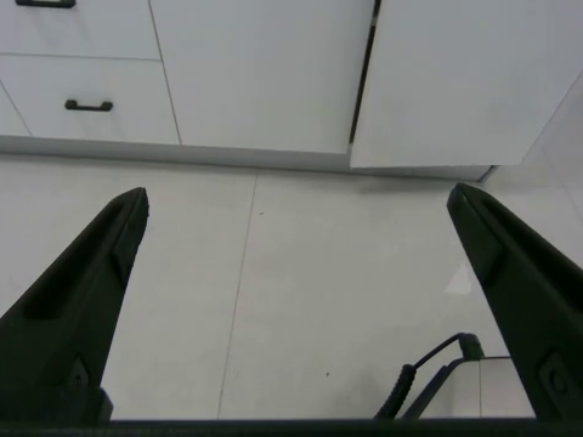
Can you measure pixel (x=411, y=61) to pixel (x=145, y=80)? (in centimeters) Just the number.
49.5

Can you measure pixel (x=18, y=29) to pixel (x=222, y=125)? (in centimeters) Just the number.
40.2

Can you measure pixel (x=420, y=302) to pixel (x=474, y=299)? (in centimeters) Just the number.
10.5

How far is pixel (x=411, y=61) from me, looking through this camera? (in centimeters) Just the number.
70.4

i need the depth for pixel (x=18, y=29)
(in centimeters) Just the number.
69.3

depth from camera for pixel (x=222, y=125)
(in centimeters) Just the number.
83.1

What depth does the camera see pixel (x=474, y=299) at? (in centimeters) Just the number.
76.7

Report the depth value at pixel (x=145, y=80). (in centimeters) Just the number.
75.8

